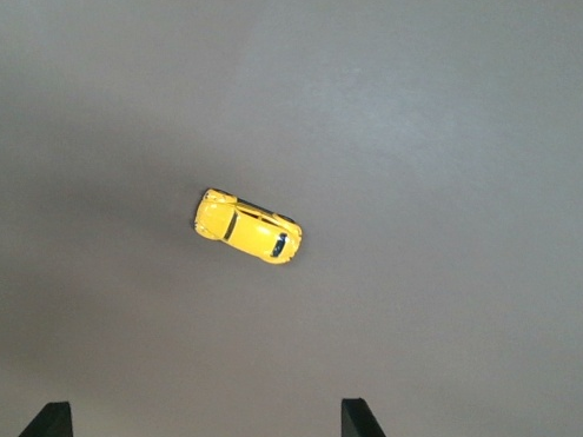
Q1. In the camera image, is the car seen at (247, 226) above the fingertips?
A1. yes

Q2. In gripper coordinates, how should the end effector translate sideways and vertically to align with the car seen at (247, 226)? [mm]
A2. 22 to the right and 41 up

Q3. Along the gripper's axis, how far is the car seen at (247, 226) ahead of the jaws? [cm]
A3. 26.5

